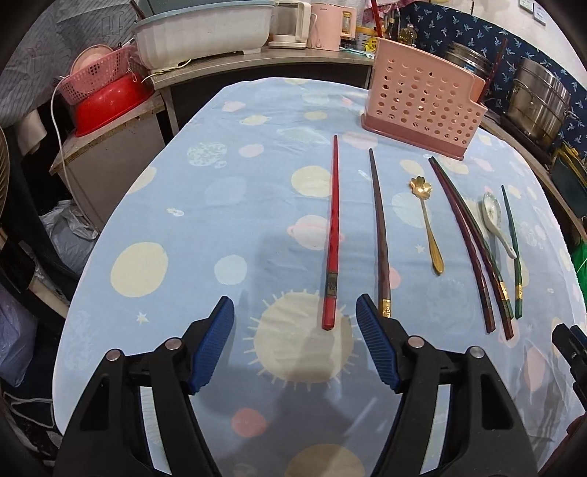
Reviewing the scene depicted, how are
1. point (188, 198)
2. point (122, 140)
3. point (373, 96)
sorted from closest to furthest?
point (188, 198) → point (373, 96) → point (122, 140)

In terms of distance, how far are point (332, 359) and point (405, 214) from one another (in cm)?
14.9

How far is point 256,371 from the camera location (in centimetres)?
11.6

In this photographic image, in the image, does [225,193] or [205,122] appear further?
[205,122]

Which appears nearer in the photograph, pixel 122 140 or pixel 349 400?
pixel 349 400

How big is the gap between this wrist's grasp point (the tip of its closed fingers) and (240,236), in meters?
0.07

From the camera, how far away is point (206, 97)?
1.547 feet

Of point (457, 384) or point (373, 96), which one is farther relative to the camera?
point (373, 96)

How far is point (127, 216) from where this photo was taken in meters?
0.18

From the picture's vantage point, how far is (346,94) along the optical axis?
36.3 cm

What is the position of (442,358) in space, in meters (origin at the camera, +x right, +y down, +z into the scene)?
(0.058, 0.047, 0.065)

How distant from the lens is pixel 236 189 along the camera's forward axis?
209 mm

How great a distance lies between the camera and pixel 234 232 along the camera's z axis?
178 mm

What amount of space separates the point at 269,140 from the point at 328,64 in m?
0.54

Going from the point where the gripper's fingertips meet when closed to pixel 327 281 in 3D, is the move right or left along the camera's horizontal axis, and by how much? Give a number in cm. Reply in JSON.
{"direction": "right", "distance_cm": 2.4}

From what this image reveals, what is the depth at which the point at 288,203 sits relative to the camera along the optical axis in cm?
20.0

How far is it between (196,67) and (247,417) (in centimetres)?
62.6

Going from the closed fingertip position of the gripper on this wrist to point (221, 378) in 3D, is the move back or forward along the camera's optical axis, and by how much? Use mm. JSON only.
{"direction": "back", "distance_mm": 20}

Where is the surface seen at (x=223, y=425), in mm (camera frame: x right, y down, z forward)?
(-40, 107, 92)

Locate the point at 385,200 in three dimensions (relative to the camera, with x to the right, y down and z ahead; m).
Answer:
(0.090, -0.037, 0.208)

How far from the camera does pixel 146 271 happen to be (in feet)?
0.49

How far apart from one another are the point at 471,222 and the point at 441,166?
4.19 inches

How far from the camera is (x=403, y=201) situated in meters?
0.21

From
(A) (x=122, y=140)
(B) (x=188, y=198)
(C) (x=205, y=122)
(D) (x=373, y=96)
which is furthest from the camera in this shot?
(A) (x=122, y=140)

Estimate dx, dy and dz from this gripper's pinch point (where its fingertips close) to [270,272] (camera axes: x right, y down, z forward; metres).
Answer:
(-0.016, -0.010, 0.028)

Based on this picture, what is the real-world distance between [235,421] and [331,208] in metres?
0.18

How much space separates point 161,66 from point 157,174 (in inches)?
17.91
